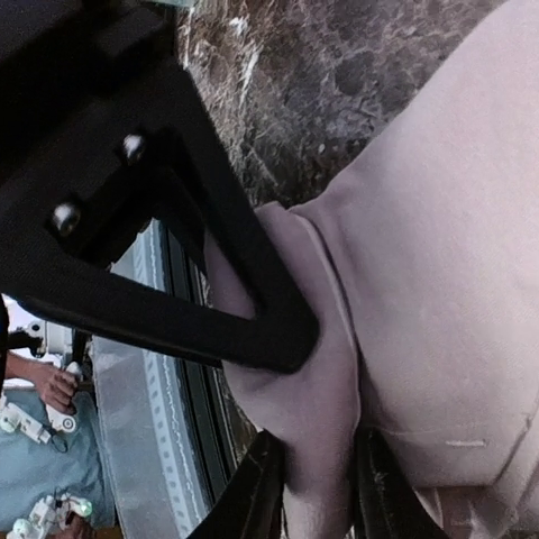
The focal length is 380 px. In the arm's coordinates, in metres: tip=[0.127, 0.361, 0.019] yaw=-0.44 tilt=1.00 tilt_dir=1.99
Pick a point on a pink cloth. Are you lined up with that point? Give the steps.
Pink cloth: at (495, 252)
Spot straight below the gripper: (317, 464)
Offset right in the image ~ 0.047 m
Offset up in the image ~ 0.052 m
Image right, in the arm's axes = (cos(yaw), sin(yaw)) = (cos(-0.44), sin(-0.44)) = (0.905, -0.426)
Image up, in the arm's axes = (-sin(yaw), cos(yaw)) = (0.426, 0.905)
Move = offset right * image right + offset up * image up = 0.047 * (0.905, -0.426) + 0.052 * (0.426, 0.905) = (0.065, 0.027) m
New position = tip + move = (0.127, 0.361) + (0.065, 0.027) = (0.192, 0.388) m
Length of the move = sqrt(0.065**2 + 0.027**2) = 0.070 m
Lined up (within 0.02 m)? 0.070 >= 0.02, so no
